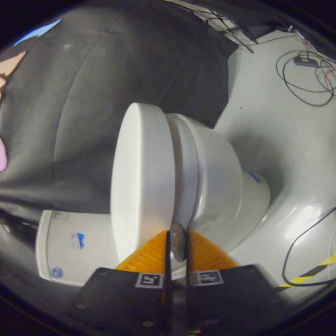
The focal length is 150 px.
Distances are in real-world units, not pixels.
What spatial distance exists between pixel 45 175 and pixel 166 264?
799 mm

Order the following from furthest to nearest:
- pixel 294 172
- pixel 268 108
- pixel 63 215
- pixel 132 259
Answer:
pixel 63 215
pixel 268 108
pixel 294 172
pixel 132 259

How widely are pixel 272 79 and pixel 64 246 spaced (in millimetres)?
962

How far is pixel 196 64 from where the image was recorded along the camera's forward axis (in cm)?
49.7

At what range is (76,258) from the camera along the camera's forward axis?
31.9cm

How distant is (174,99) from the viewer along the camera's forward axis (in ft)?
1.894

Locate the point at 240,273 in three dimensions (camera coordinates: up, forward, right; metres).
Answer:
(-0.067, 0.058, 0.040)

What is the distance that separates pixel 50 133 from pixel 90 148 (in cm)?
20.3

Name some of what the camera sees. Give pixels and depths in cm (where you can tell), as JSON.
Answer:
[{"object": "tank", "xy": [73, 247], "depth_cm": 34.8}, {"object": "toilet lid", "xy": [141, 179]}, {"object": "black cloth wall", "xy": [84, 107], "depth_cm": 48.7}, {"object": "pale floor", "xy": [292, 154], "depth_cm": 28.7}]

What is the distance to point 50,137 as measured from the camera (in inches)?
19.81

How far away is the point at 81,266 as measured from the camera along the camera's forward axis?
0.300 m

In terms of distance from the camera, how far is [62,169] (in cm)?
60.9

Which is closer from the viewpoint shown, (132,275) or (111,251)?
(132,275)

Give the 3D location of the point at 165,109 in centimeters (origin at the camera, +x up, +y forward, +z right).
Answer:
(28.1, 59.2, -1.1)

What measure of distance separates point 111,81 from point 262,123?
21.86 inches

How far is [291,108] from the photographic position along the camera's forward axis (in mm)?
302

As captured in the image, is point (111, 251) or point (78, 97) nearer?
point (111, 251)

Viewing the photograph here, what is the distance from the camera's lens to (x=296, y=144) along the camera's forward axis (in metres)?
0.280
